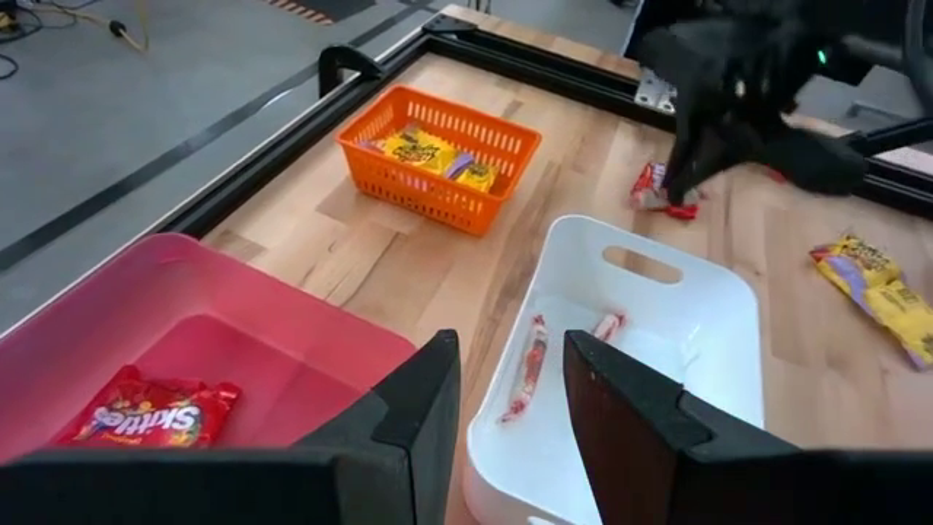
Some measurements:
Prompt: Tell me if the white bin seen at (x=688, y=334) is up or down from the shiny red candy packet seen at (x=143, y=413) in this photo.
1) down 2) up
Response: 2

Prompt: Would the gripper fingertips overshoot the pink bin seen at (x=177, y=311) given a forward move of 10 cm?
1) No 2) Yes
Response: 1

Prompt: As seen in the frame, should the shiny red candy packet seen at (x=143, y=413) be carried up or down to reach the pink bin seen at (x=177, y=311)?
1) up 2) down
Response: 1

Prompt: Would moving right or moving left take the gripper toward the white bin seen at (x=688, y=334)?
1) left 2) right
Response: 2

